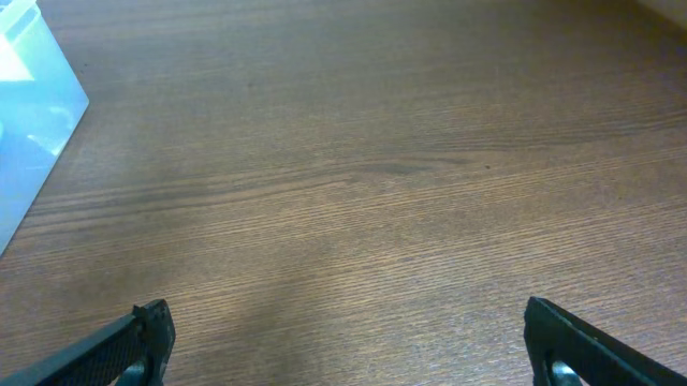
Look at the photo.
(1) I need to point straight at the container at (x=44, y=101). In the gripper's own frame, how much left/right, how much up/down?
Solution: It's 22.9 cm left and 2.4 cm up in the gripper's frame.
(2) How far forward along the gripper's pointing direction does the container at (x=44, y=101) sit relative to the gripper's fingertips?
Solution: About 19.6 cm, forward only.
